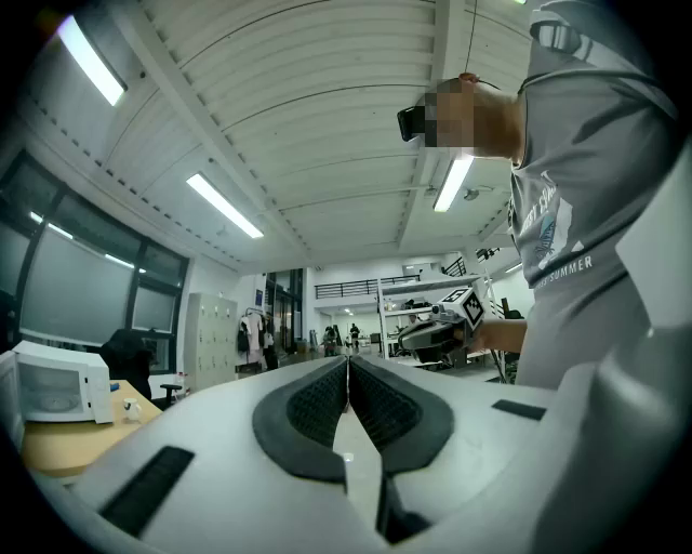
the point at (333, 179) depth value (meters): 1.8
the point at (251, 247) camera depth (meters): 3.2
range the point at (415, 351) to the point at (263, 288) (meters): 5.2
the point at (263, 288) depth estimate (meters): 4.7
closer to camera (the point at (415, 190) vs the point at (415, 351)): point at (415, 351)
lens-to-point at (416, 232) distance (meters): 3.0
estimated depth of the point at (227, 329) (meters): 2.7
